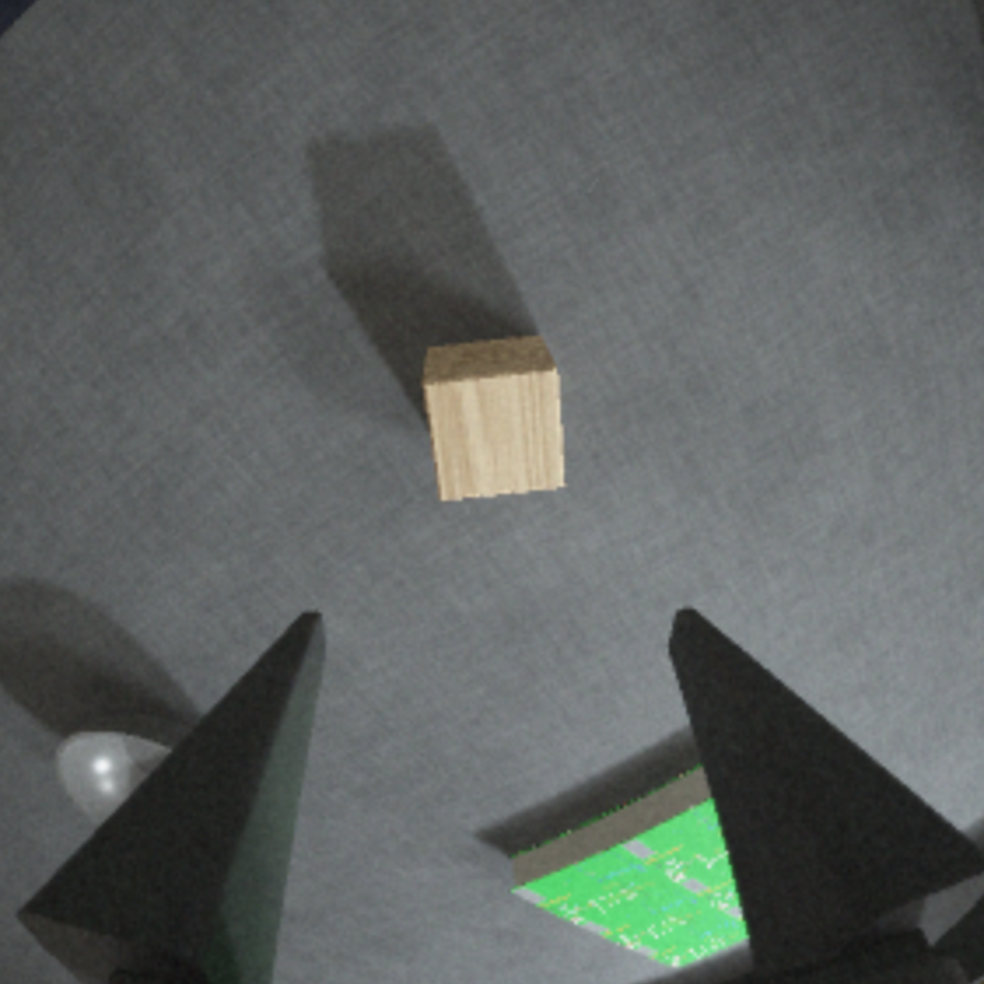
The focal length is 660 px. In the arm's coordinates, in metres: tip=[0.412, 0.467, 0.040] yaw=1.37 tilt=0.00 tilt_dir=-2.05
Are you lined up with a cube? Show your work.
Cube: at (495, 418)
Going straight down, the gripper lands at: (486, 474)
Error right in the picture: about 0.002 m
Error up in the picture: about 0.017 m
Picture right, in the arm's axes = (cos(yaw), sin(yaw)) = (cos(1.37), sin(1.37)) = (0.199, 0.980)
Picture up, in the arm's axes = (-sin(yaw), cos(yaw)) = (-0.980, 0.199)
Move = error right * picture right + error up * picture up = 0.002 * (0.199, 0.980) + 0.017 * (-0.980, 0.199) = (-0.016, 0.005) m
New position = tip + move = (0.412, 0.467) + (-0.016, 0.005) = (0.396, 0.472) m
Distance to move = sqrt((-0.016)^2 + 0.005^2) = 0.017 m
Lined up (within 0.02 m)? 0.017 < 0.02, so yes
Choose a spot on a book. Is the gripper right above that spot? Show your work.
Book: at (642, 873)
Going straight down, the gripper lands at: (486, 474)
Error right in the picture: about 0.094 m
Error up in the picture: about -0.253 m
Picture right, in the arm's axes = (cos(yaw), sin(yaw)) = (cos(1.37), sin(1.37)) = (0.199, 0.980)
Picture up, in the arm's axes = (-sin(yaw), cos(yaw)) = (-0.980, 0.199)
Move = error right * picture right + error up * picture up = 0.094 * (0.199, 0.980) + (-0.253) * (-0.980, 0.199) = (0.267, 0.042) m
New position = tip + move = (0.412, 0.467) + (0.267, 0.042) = (0.679, 0.509) m
Distance to move = sqrt(0.267^2 + 0.042^2) = 0.270 m
Lined up (within 0.02 m)? 0.270 >= 0.02, so no
